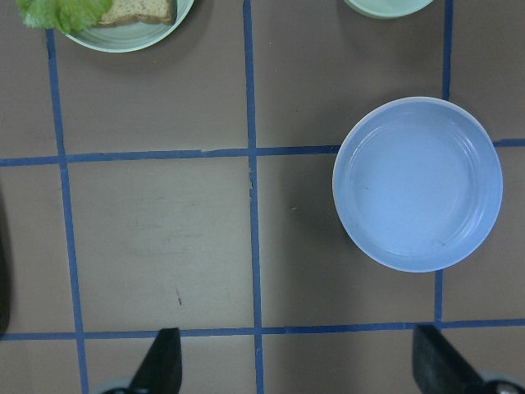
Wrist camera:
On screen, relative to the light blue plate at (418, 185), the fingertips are lower.
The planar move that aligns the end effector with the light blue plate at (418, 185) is 17.6 centimetres to the right and 3.8 centimetres up.
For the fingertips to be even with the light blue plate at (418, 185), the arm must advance 31.9 centimetres.
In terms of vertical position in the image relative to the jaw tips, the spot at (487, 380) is further down.
